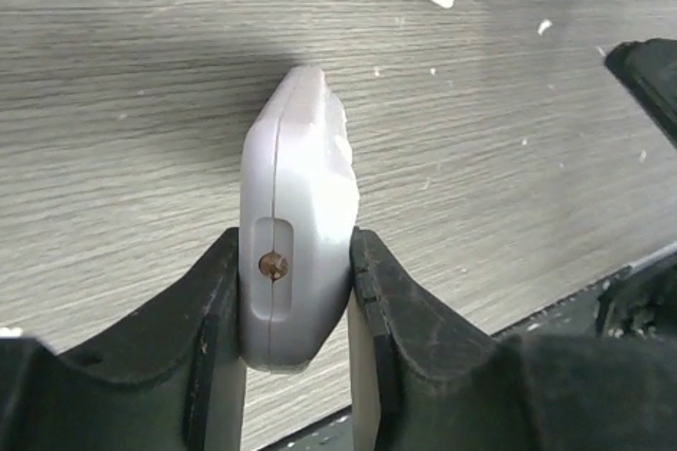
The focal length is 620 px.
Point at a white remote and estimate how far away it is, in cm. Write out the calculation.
Pixel: (298, 175)
Opposite edges: (241, 217), (354, 221)
Size in pixels = √((354 - 241)² + (221 - 217)²) = 113 px
Actual size ≈ 2.0 cm
Distance from the camera = focal length · actual size / size in pixels = 620 · 2.0 / 113 = 11.0 cm
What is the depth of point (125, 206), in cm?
20.5
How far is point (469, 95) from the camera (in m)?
0.298
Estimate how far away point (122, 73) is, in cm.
19.1
